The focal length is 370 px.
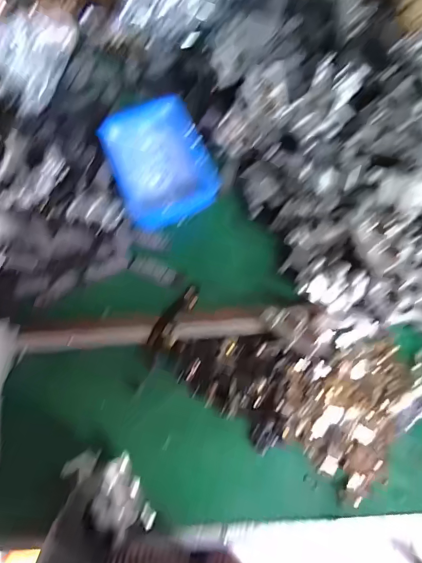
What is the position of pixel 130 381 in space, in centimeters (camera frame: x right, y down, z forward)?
(-11.9, 14.7, 54.6)

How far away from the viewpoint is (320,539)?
1.22 metres

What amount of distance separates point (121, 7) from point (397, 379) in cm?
88.9

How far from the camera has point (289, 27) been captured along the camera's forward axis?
2.160 feet

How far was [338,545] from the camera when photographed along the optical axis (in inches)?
46.83

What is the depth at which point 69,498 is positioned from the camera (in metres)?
0.42

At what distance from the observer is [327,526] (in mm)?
1226

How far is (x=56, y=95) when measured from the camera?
26.16 inches

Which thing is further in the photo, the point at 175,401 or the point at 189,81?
the point at 189,81

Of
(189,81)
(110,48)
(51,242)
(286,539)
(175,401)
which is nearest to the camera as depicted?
(175,401)

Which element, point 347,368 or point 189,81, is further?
point 189,81

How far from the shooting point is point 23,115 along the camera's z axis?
2.063 feet

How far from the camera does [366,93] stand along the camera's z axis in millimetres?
629

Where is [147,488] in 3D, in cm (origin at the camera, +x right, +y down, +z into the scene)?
(-8.5, 27.6, 50.5)

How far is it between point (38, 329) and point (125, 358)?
144 mm

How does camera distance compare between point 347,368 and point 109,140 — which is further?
point 109,140

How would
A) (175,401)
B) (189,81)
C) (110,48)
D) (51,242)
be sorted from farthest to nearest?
(110,48), (189,81), (51,242), (175,401)

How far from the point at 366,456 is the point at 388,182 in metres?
0.36

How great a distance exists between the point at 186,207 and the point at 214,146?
0.12 metres

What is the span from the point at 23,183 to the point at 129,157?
17.3 cm

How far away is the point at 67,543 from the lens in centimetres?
40.4

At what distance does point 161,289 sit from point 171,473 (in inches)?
10.17

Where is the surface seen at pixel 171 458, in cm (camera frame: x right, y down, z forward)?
(-5.5, 24.3, 51.6)
